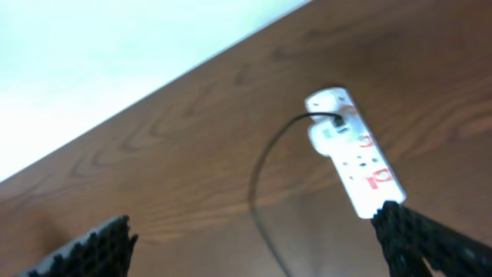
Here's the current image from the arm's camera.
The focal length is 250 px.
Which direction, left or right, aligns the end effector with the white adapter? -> Right
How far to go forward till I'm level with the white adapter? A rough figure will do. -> Around 25 cm
